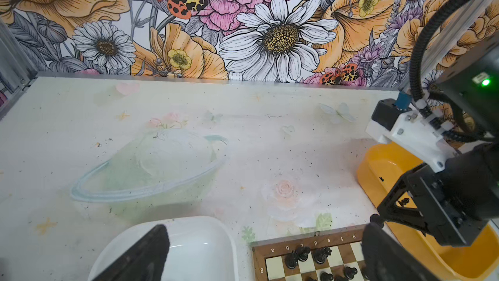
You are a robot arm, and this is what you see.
(1) If the board near [343, 239] were pushed to the left in the image, would it end up nearer the photo's centre?
Solution: Yes.
(2) If a right-to-left scan line sweeps across the photo, does it pass the gripper before or after the black chessman near [319, 254]?
Solution: After.
